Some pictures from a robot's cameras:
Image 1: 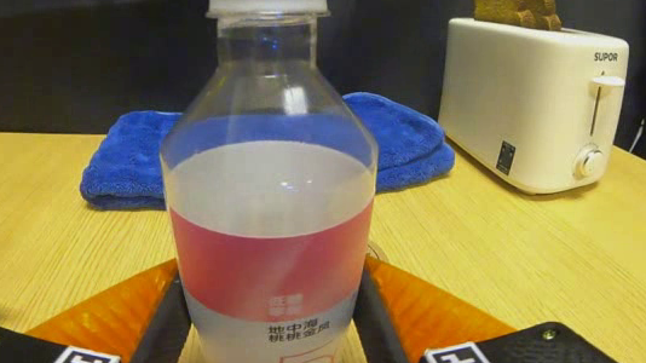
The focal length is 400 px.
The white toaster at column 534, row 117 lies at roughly 11.3 in from the camera.
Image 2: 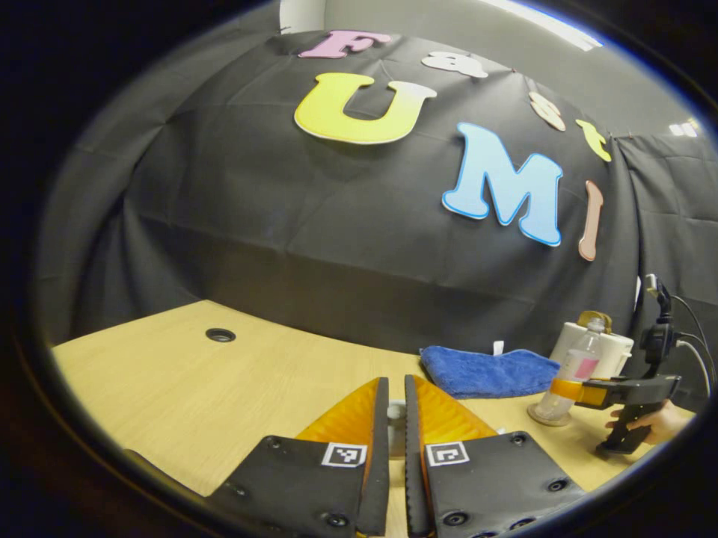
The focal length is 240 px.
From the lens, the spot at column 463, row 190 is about 19.8 in away.
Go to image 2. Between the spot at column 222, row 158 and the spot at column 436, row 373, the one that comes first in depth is the spot at column 436, row 373.
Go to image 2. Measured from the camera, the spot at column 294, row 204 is 19.7 in away.
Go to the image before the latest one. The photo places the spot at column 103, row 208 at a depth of 10.9 in.
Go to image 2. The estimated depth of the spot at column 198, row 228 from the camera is 19.7 in.
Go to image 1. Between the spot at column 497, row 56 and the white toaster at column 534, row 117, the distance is 3.1 in.
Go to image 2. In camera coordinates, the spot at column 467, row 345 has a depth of 20.3 in.
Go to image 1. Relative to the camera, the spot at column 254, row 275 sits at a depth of 3.9 in.
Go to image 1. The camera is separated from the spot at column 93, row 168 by 10.7 in.
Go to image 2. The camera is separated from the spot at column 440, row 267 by 19.8 in.
